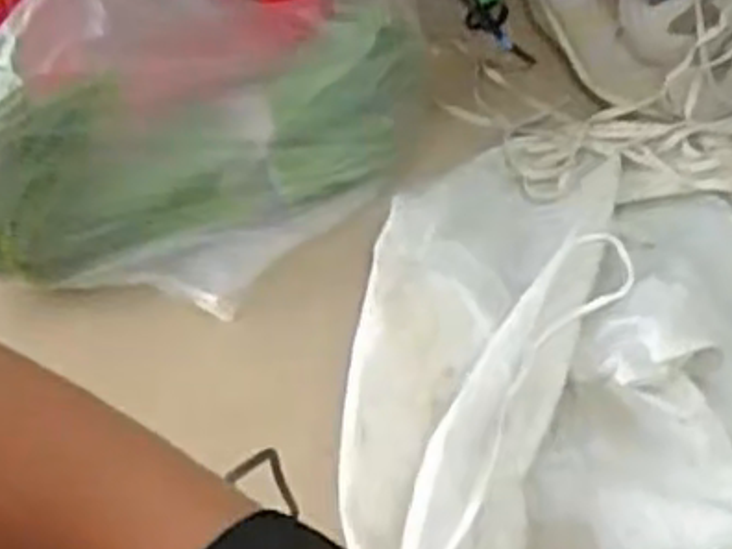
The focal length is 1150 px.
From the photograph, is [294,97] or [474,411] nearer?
[474,411]

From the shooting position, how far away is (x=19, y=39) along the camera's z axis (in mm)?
896

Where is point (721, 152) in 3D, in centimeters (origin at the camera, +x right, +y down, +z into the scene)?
(28.5, -9.8, 89.5)

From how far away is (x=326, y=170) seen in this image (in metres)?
0.971

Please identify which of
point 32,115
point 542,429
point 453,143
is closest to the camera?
point 542,429

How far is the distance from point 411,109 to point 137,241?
258 mm

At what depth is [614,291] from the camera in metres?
0.805

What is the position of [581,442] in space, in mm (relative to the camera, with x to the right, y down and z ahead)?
(145, 113, 765)

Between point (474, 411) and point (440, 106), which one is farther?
point (440, 106)

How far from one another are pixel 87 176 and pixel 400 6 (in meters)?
0.295

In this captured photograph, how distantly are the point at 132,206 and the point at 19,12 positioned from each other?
0.168 meters

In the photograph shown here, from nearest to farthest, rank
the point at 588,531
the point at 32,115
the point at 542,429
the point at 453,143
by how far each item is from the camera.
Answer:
the point at 588,531
the point at 542,429
the point at 32,115
the point at 453,143

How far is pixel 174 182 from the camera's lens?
37.03 inches

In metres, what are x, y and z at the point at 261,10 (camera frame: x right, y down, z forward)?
(-0.085, -0.219, 0.958)

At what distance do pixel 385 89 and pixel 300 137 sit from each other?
0.318 ft

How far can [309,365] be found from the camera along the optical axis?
95.1 cm

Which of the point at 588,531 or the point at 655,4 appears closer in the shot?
the point at 588,531

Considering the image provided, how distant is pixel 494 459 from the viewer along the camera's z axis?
741 mm

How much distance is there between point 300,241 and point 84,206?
170 mm

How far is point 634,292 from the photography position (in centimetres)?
81.2

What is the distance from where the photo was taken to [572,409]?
76.7cm

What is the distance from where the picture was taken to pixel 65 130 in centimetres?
91.0

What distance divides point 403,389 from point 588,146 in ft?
0.869
